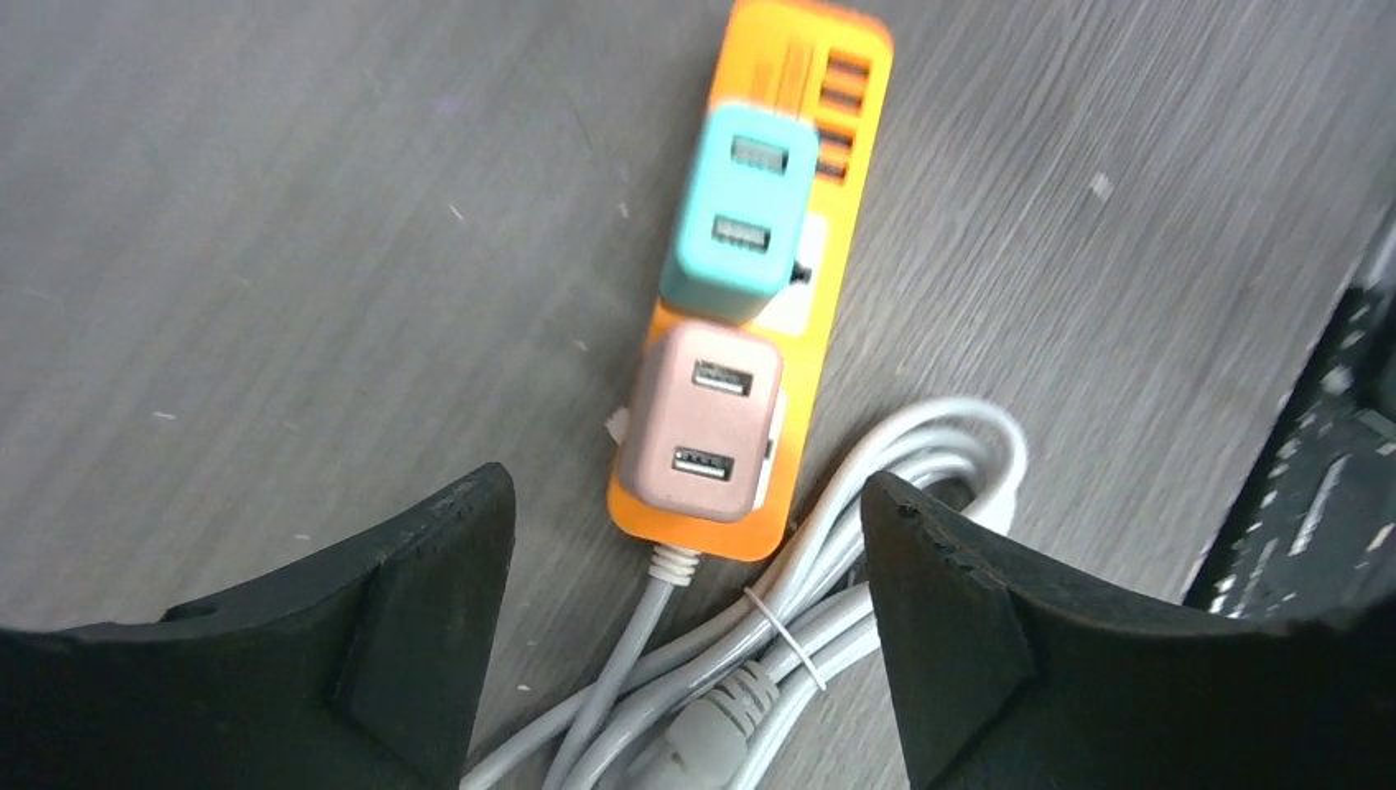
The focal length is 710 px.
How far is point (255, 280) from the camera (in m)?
0.210
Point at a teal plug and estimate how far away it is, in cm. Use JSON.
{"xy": [730, 267], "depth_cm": 14.9}
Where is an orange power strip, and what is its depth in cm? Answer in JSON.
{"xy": [807, 50], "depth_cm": 20.1}
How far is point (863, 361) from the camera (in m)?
0.230
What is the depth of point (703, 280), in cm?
15.0
